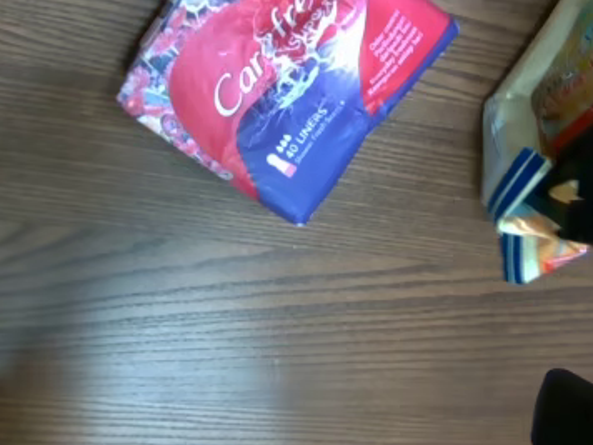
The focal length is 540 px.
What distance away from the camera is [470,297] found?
390 millimetres

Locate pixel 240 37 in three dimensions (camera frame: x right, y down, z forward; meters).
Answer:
(-0.026, -0.086, 0.249)

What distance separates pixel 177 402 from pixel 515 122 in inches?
10.98

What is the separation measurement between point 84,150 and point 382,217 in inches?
7.44

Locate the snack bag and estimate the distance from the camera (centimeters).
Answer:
(557, 90), 32.4 centimeters

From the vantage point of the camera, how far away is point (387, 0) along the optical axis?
9.93 inches

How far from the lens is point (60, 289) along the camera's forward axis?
0.323m

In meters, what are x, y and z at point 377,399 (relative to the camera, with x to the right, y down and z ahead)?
(0.057, 0.127, 0.399)

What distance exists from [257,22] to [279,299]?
0.180 meters

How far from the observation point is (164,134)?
0.265m

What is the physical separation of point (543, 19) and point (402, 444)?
308 mm

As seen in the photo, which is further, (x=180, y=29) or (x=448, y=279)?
(x=448, y=279)

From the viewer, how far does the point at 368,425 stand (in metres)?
0.405

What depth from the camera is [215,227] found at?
0.333 meters

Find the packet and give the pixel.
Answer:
[280, 65]

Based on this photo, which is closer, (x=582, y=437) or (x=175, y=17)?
(x=582, y=437)

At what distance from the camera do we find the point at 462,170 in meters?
0.358

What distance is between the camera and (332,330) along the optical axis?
14.72 inches

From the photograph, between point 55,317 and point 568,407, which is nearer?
point 568,407
